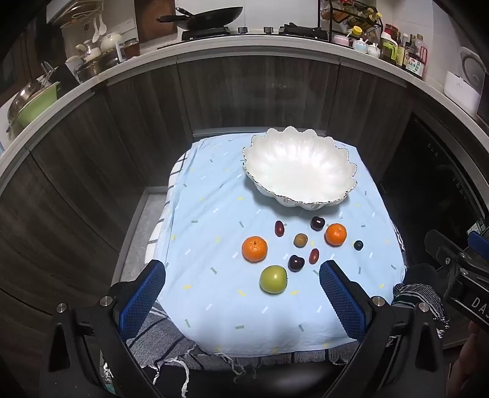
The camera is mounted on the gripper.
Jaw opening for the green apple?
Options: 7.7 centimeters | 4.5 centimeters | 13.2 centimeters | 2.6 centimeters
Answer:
4.5 centimeters
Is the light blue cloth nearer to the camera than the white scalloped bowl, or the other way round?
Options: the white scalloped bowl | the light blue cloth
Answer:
the light blue cloth
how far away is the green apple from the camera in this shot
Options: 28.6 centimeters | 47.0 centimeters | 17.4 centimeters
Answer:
28.6 centimeters
